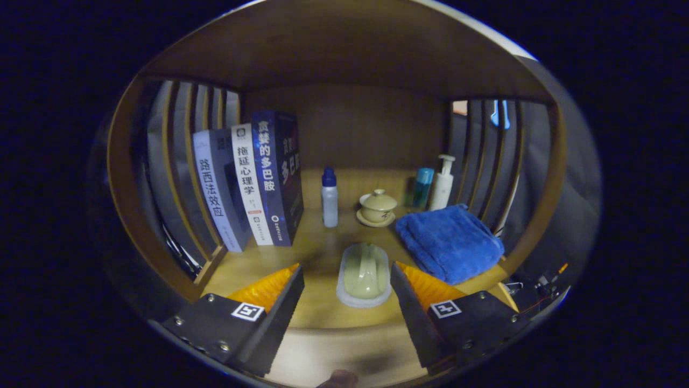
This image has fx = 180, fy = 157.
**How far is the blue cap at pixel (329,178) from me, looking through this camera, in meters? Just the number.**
0.326

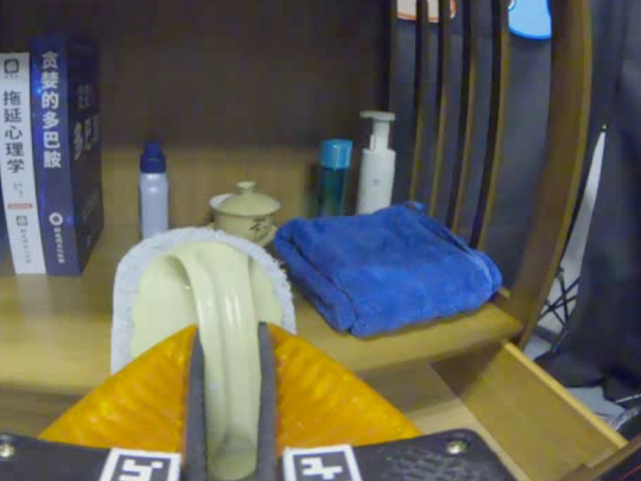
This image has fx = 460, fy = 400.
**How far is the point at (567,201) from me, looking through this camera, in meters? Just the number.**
0.340

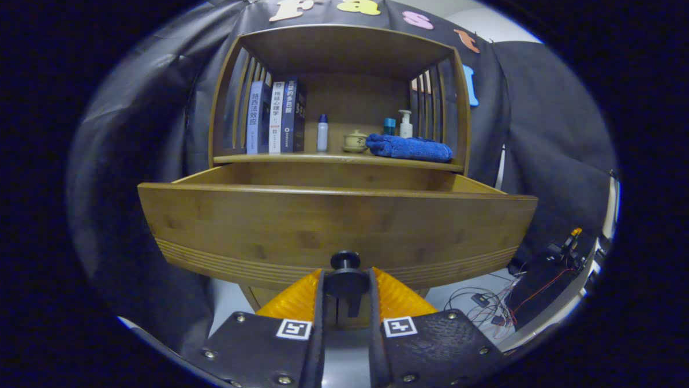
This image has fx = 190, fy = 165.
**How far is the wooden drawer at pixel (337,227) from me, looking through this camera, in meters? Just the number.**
0.144

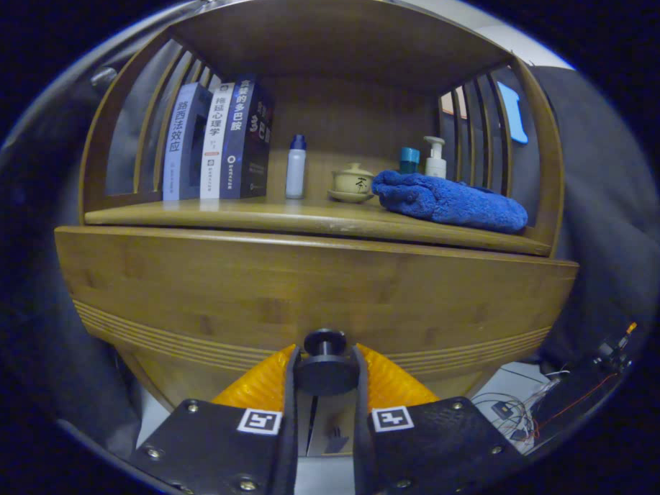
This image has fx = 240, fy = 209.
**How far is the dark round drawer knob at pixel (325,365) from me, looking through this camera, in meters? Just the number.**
0.108

